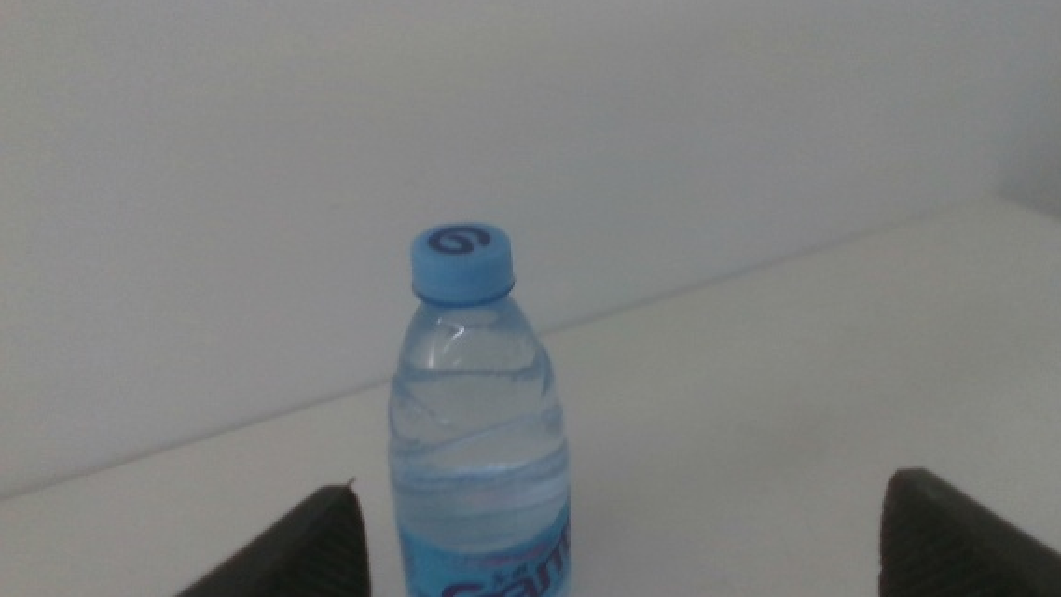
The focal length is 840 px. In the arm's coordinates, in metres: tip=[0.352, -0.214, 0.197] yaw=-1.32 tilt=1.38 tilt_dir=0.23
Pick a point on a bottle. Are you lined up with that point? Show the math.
Bottle: at (478, 463)
Going straight down, the gripper lands: below the picture
Gap right in the picture ~ -0.034 m
Gap up in the picture ~ 0.132 m
Picture right, in the arm's axes = (cos(yaw), sin(yaw)) = (cos(-1.32), sin(-1.32)) = (0.248, -0.969)
Picture up, in the arm's axes = (-sin(yaw), cos(yaw)) = (0.969, 0.248)
Move = gap right * picture right + gap up * picture up = -0.034 * (0.248, -0.969) + 0.132 * (0.969, 0.248) = (0.119, 0.066) m
Goal = tip + move = (0.352, -0.214) + (0.119, 0.066) = (0.471, -0.148) m
Length of the move = sqrt(0.119**2 + 0.066**2) = 0.136 m
Lined up (within 0.02 m)? 0.136 >= 0.02, so no
